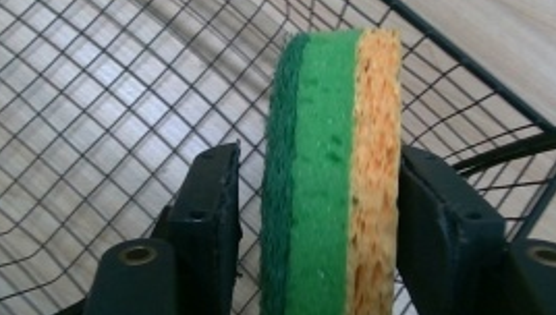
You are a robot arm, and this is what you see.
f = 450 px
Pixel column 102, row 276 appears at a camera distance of 65 millimeters.
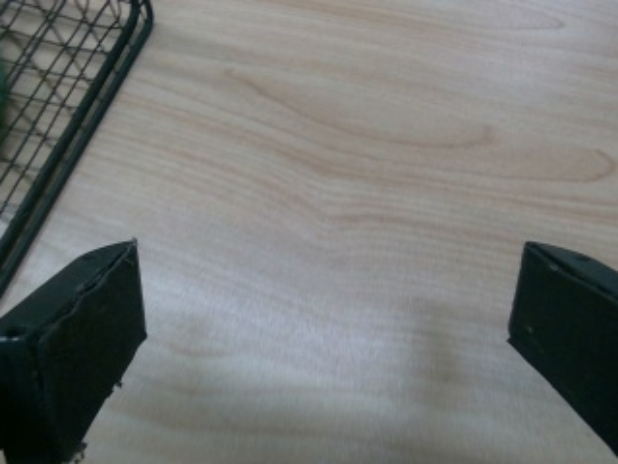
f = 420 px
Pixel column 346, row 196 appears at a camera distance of 136 millimeters.
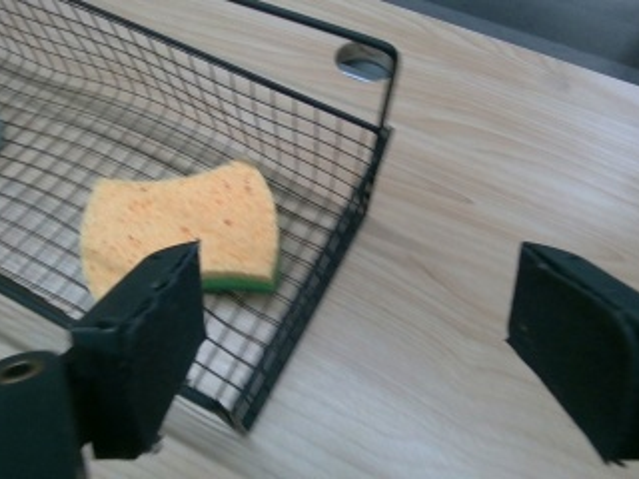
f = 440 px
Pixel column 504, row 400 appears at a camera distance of 219 millimeters.
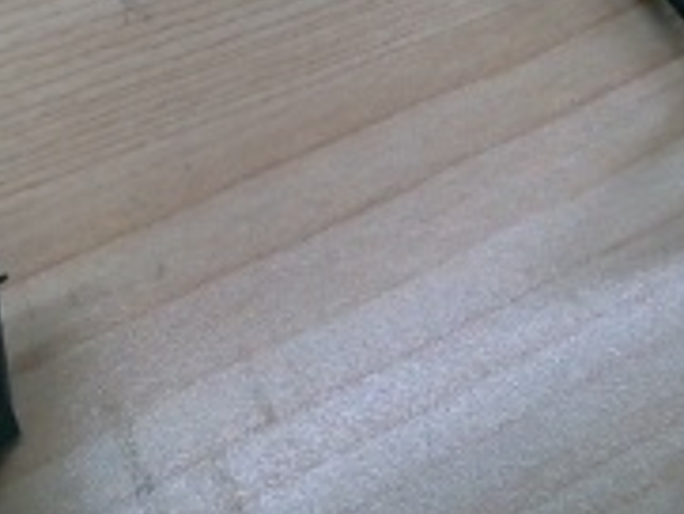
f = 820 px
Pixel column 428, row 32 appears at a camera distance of 124 millimeters.
